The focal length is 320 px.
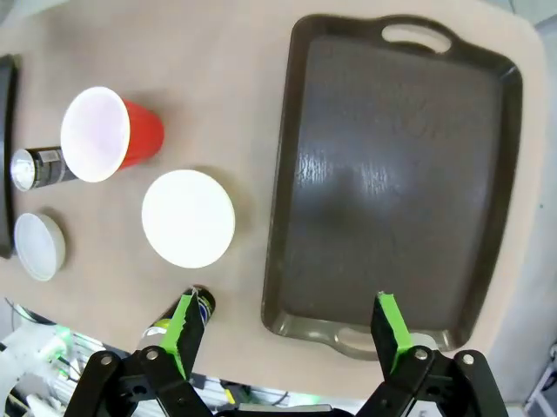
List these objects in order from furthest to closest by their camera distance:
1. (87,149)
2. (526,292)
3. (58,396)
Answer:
(526,292), (58,396), (87,149)

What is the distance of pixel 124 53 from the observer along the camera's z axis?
355 mm

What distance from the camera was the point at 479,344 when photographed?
38.6cm

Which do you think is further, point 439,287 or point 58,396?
point 58,396

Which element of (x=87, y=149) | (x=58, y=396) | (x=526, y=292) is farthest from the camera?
(x=526, y=292)

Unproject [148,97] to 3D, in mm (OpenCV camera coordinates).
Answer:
(-175, -154, 366)

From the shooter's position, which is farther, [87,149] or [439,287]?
[439,287]

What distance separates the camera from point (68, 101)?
37.6cm

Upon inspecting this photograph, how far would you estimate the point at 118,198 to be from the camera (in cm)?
40.2

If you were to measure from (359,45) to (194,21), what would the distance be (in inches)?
8.18

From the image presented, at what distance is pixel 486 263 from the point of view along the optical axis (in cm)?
34.7

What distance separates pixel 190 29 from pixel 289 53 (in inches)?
5.60

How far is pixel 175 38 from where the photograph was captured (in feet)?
1.131

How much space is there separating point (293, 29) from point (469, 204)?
292mm

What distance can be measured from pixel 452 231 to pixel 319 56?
26.6 cm

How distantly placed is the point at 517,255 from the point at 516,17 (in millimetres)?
331

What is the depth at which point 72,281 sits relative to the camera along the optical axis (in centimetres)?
45.0

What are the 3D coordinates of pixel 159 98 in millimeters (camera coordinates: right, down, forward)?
(-158, -150, 365)

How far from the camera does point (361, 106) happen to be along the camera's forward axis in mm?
337

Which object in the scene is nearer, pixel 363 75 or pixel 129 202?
pixel 363 75

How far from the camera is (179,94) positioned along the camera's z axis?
361 millimetres

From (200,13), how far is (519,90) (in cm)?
41.3

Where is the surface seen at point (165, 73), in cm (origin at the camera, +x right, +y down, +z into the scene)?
(-15.0, -18.2, 35.7)
